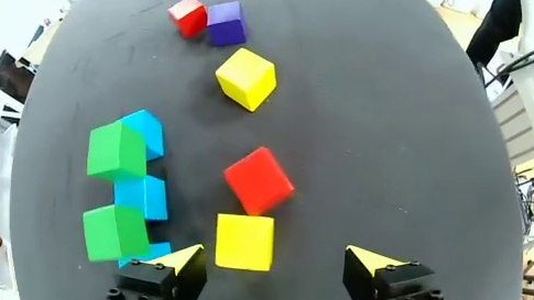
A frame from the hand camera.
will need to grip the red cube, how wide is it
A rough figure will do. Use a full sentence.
The real-world width of the red cube is close to 3 centimeters.

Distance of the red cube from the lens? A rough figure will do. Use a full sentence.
The range from the camera to the red cube is 13 centimeters.

